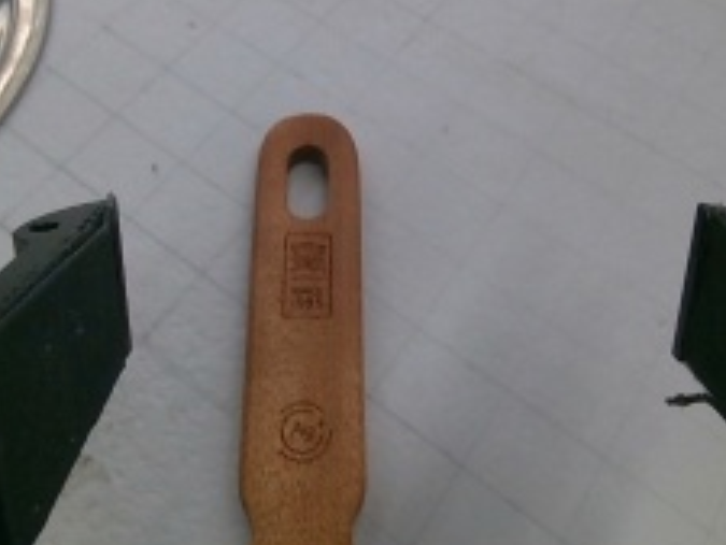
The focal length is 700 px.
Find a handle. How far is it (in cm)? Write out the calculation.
Position in the image: (304, 304)
Opposite edges: (246, 354), (363, 354)
Apparent size = 363 - 246 = 117 px
True size ≈ 2.5 cm
Distance = focal length × true size / apparent size = 700 × 2.5 / 117 = 15.0 cm
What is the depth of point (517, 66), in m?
0.198
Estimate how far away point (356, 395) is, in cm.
14.6
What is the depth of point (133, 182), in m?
0.177
